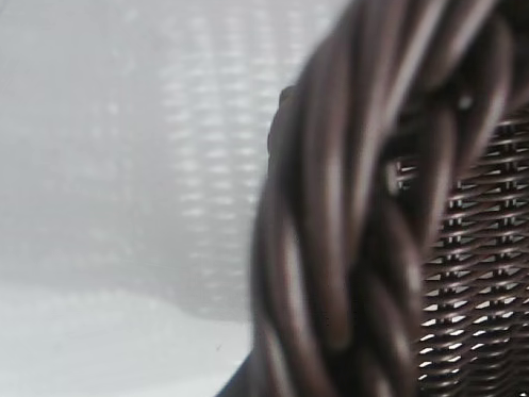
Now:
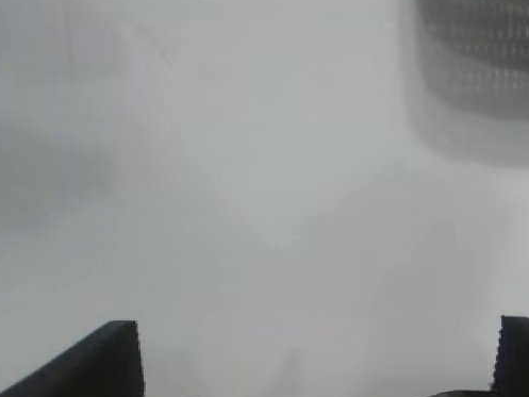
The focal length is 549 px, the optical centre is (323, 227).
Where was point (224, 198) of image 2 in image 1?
out of view
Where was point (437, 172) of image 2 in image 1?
out of view
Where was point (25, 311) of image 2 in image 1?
out of view
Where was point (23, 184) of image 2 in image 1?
out of view
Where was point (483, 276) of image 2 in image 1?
out of view
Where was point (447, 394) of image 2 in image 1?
out of view
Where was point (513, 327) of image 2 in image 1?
on the gripper
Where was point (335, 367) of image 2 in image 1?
out of view
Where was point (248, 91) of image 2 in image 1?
out of view
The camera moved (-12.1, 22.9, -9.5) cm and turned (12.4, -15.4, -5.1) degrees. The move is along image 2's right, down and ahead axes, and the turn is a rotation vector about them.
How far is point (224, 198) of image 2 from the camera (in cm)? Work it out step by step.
In image 1: out of view, so can't triangulate
Estimated depth ~ 26.8 cm
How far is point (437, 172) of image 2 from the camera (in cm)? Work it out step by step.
In image 1: out of view, so can't triangulate
Estimated depth ~ 27.4 cm
